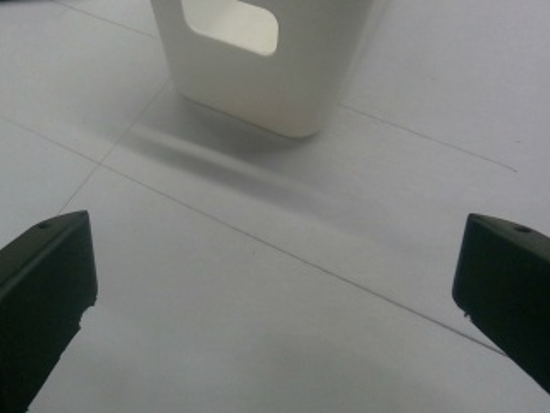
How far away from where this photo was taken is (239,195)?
0.588 ft

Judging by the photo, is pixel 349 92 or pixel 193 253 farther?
pixel 349 92

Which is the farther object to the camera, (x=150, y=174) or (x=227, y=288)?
(x=150, y=174)

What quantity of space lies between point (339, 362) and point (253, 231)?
0.212ft

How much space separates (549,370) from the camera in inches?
3.01

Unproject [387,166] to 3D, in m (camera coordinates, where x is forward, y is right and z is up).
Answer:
(0.194, 0.056, 0.020)

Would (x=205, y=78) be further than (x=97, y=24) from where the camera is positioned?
No

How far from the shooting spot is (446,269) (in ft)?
0.56

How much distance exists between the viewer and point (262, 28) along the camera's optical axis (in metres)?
0.23

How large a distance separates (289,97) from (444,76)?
0.378ft

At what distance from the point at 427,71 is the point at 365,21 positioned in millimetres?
106

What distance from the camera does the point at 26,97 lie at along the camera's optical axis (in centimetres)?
19.7

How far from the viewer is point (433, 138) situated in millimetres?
205

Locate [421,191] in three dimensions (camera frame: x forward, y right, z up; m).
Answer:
(0.189, 0.071, 0.007)

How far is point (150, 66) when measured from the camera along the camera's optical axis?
0.704 feet

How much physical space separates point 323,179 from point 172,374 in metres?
0.11

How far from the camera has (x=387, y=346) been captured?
0.504 ft
